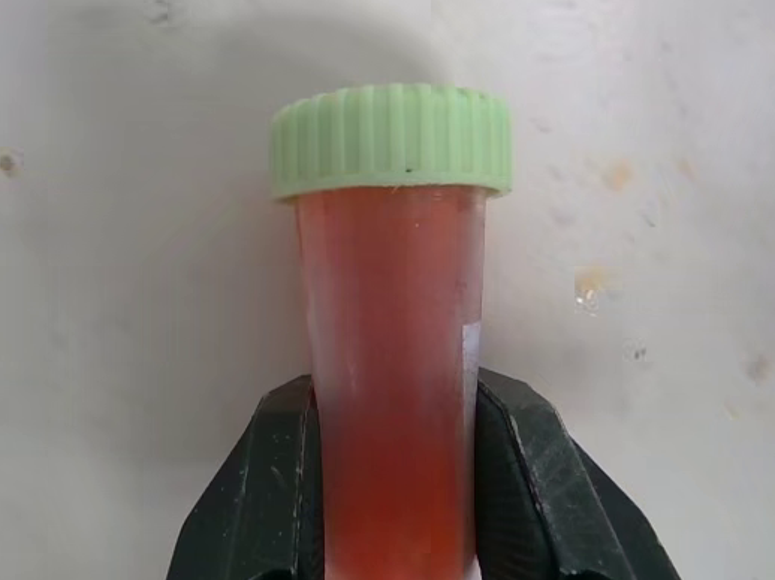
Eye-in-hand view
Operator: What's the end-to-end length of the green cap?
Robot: 3.1cm.
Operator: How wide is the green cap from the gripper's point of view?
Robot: 1.1cm.
